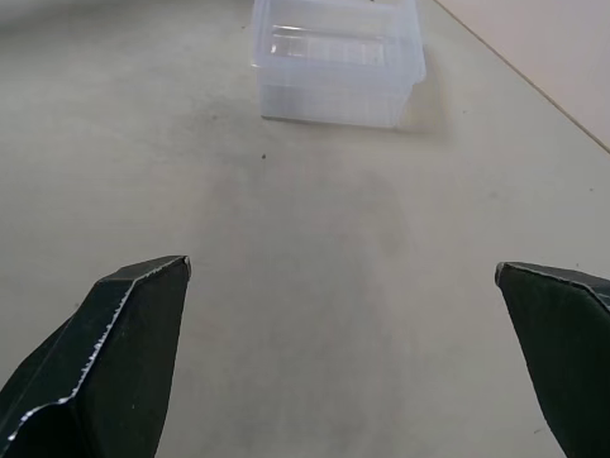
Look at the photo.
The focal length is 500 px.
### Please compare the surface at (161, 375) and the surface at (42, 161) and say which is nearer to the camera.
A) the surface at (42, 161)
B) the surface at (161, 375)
B

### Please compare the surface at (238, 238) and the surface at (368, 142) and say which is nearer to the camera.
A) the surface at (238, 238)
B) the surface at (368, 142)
A

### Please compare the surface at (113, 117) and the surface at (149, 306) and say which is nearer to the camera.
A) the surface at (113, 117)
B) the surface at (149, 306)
B

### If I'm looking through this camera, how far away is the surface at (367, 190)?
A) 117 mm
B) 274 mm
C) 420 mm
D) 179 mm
B

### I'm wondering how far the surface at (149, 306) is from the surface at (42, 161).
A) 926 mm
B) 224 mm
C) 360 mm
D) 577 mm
B

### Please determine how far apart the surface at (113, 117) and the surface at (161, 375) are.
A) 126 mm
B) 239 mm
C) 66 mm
B

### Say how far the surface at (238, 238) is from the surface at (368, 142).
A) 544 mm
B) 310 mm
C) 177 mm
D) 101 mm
D

